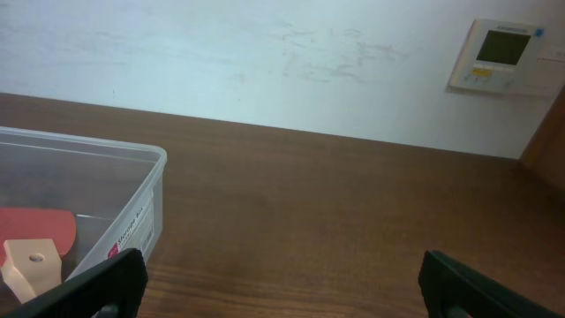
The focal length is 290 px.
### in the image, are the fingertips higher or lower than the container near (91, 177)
The fingertips are lower in the image.

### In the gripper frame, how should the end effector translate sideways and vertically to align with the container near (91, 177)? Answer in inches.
Shift 8.0 inches left and 2.9 inches down.

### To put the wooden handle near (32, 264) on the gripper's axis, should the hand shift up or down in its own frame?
It's down.

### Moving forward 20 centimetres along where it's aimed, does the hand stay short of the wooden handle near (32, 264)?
no

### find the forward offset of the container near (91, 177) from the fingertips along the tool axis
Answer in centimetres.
I'd say 19.4 centimetres.

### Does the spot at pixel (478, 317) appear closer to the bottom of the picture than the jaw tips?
Yes.

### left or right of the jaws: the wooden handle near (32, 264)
From what I can see, left.

